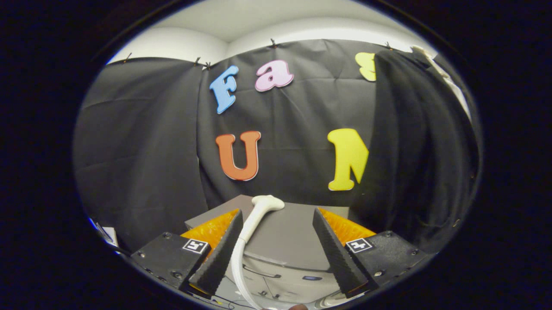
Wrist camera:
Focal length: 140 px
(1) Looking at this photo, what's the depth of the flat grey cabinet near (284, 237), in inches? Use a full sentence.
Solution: Along the camera's viewing axis, the flat grey cabinet near (284, 237) is 10 inches out.
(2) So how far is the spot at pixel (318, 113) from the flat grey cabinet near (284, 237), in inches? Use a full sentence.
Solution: The 3D distance between the spot at pixel (318, 113) and the flat grey cabinet near (284, 237) comes to 21 inches.
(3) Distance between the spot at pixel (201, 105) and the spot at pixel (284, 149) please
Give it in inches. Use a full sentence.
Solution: From the spot at pixel (201, 105) to the spot at pixel (284, 149) it is 26 inches.
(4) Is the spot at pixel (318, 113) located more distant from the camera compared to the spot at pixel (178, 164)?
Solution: No
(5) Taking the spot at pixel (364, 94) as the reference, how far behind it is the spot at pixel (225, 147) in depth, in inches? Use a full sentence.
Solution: The range offset of the spot at pixel (225, 147) beyond the spot at pixel (364, 94) is 11 inches.
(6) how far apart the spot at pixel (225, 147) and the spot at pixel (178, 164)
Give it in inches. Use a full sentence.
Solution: Measured point to point, the spot at pixel (225, 147) and the spot at pixel (178, 164) are 13 inches apart.
